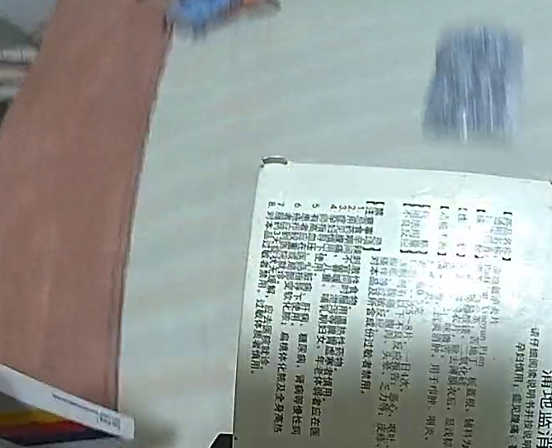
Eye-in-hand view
How much distance separates the camera from the point at (347, 203)?
[1] 81 centimeters [2] 21 centimeters [3] 42 centimeters [4] 11 centimeters
-> 4
What's the depth to the point at (297, 93)?
[1] 27 centimeters [2] 18 centimeters [3] 40 centimeters
-> 3
Has the point at (451, 41) got more than 20 centimeters of space between it and the camera?
[1] Yes [2] No
-> 1
What distance is the point at (379, 285) from the camera at?
[1] 5 centimeters [2] 7 centimeters [3] 10 centimeters [4] 3 centimeters
-> 3
Estimate the real-world distance between the point at (347, 203) and the point at (297, 93).
[1] 31 centimeters [2] 4 centimeters [3] 8 centimeters [4] 16 centimeters
-> 1
For this image, determine the depth of the point at (141, 268).
[1] 19 centimeters [2] 36 centimeters
-> 2
Say the depth of the point at (89, 228).
[1] 62 centimeters [2] 41 centimeters
-> 2
For this image, is the point at (384, 6) less than 77 centimeters away from the camera?
[1] Yes [2] No
-> 1
